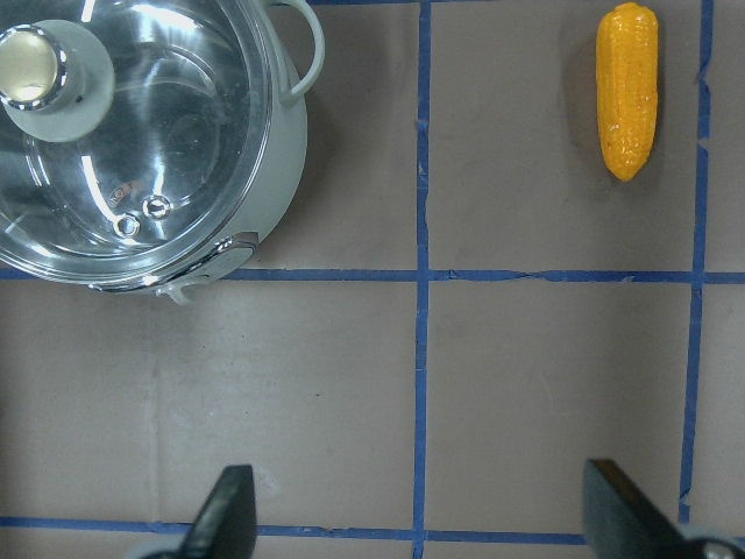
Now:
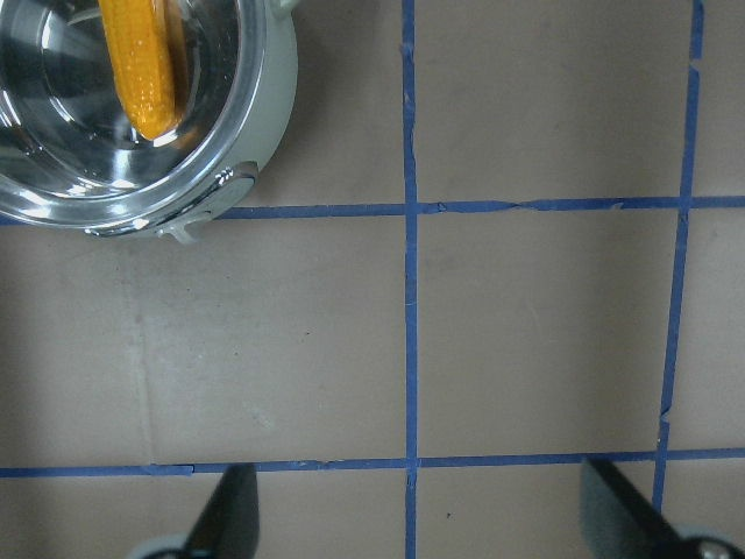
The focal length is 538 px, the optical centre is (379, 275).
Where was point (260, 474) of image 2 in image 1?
[263, 538]
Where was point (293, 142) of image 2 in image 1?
[312, 209]
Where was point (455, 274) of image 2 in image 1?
[465, 341]
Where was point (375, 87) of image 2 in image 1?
[391, 160]
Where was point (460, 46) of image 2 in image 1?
[472, 123]
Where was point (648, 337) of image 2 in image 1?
[665, 413]
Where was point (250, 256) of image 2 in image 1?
[265, 317]
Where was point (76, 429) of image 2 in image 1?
[86, 481]
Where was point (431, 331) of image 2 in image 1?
[440, 398]
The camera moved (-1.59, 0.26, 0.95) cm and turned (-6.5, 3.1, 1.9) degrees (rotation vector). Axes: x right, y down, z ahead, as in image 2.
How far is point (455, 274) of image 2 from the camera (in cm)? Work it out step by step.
Match in image 1: (465, 341)
Lens distortion: small
Corrected for the turn = (465, 341) rotated by (6.5, -3.1, -1.9) degrees = (436, 277)
Shift in x = 436 - 455 = -19 px
Pixels from centre = 436 - 379 = 57 px
Depth = (focal length * move right - pixels from centre * move ahead) / shift = (538 * (-1.59) - 57 * 0.95) / (-19) = (-855.42 - 54.15) / (-19) = -909.57 / (-19) = 47.9 cm
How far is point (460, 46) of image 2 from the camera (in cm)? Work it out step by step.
Match in image 1: (472, 123)
Lens distortion: small
Corrected for the turn = (472, 123) rotated by (6.5, -3.1, -1.9) degrees = (439, 53)
Shift in x = 439 - 460 = -21 px
Pixels from centre = 439 - 379 = 60 px
Depth = (focal length * move right - pixels from centre * move ahead) / shift = (538 * (-1.59) - 60 * 0.95) / (-21) = (-855.42 - 57) / (-21) = -912.42 / (-21) = 43.4 cm
